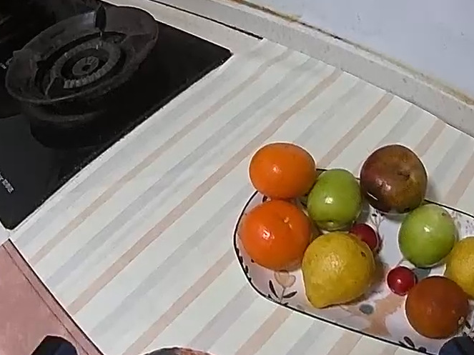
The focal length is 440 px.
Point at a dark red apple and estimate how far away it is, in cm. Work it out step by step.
Position in the image: (393, 175)
Endpoints: (359, 178), (427, 178)
Size in the image = 427 - 359 = 68 px
True size ≈ 6.2 cm
Depth = focal length × true size / size in the image = 440 × 6.2 / 68 = 40.1 cm
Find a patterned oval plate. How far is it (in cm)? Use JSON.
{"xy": [377, 313], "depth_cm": 37.5}
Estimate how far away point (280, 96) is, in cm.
55.5
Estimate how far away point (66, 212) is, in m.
0.475
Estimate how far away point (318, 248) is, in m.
0.359
